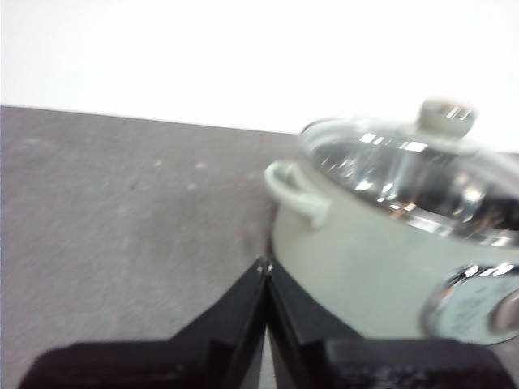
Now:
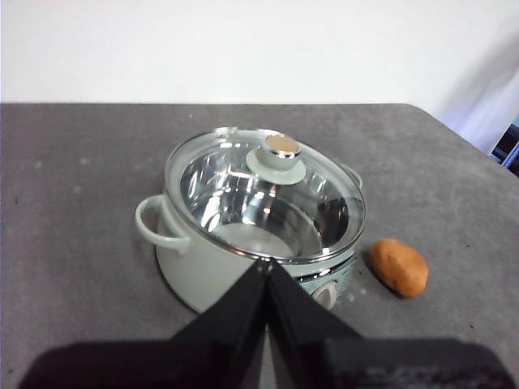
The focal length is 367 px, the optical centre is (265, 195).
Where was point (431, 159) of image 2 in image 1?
out of view
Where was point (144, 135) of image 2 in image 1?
[260, 152]
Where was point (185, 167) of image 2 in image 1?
[317, 144]
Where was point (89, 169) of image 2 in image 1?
[205, 172]
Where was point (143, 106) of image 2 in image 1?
[259, 131]
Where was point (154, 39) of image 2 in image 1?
[279, 64]
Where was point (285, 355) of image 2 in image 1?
on the gripper
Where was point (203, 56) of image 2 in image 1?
[325, 84]
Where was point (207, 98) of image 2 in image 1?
hidden
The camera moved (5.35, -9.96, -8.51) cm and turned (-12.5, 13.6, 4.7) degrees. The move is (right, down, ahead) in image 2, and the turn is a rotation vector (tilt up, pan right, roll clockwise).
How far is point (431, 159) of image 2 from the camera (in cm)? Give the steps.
In image 1: out of view, so can't triangulate
Depth: about 88.9 cm
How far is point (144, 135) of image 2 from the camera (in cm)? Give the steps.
In image 1: (260, 152)
Lens distortion: small
Corrected for the turn = (260, 152) rotated by (12.5, -13.6, -4.7) degrees = (161, 68)
Shift in y = 68 - 135 = -67 px
Pixels from centre = 68 - 195 = -127 px
Depth = (focal length * move down - pixels from centre * move ahead) / shift = (367 * (-9.96) - (-127) * (-8.51)) / (-67) = (-3655.32 - 1080.77) / (-67) = -4736.09 / (-67) = 70.7 cm
